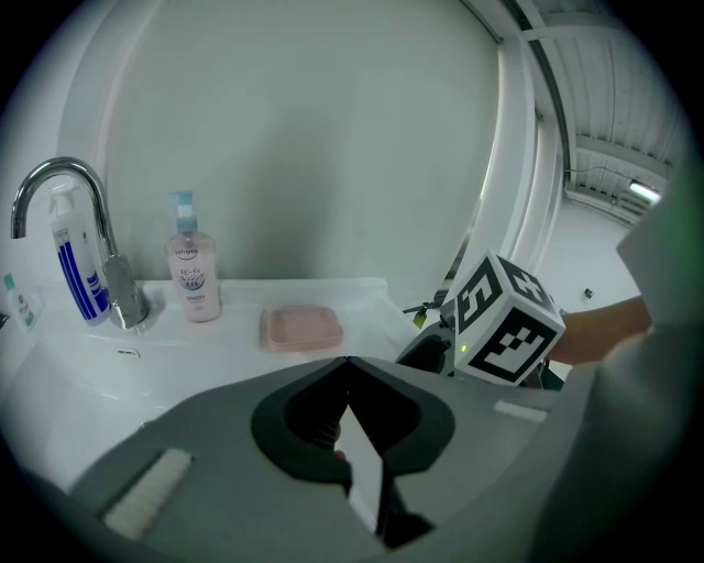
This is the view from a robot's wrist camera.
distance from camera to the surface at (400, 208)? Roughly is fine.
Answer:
580 millimeters.
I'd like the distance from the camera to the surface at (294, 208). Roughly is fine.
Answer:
425 millimeters.
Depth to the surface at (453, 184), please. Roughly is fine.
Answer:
636 millimeters.
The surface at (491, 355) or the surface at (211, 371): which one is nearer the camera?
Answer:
The surface at (491, 355).
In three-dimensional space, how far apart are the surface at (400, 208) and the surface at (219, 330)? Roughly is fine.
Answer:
641 millimeters.
